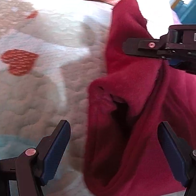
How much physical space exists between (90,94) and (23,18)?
0.603 ft

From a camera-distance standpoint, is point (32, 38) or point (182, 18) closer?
point (32, 38)

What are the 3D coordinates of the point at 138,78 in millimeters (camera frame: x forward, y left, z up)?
(129, -36, 18)

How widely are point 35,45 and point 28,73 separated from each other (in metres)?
0.053

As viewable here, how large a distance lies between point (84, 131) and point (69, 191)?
63 mm

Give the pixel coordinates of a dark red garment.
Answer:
(139,165)

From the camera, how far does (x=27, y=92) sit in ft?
0.475

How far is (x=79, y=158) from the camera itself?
13.0 centimetres

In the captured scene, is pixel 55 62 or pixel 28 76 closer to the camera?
pixel 28 76

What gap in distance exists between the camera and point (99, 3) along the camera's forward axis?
33.4cm

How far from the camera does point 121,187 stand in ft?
0.346

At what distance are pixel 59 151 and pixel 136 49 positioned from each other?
11.3 centimetres

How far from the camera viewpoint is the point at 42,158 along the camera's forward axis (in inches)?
2.91

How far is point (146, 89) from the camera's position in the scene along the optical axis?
128mm

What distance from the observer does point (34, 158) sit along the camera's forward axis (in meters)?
0.073

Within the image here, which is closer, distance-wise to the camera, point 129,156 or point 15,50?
point 129,156

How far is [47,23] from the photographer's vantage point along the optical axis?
0.219m

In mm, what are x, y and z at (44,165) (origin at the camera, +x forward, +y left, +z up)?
(71, 29, -37)

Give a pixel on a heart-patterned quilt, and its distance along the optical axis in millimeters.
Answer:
(7, 98), 130 millimeters
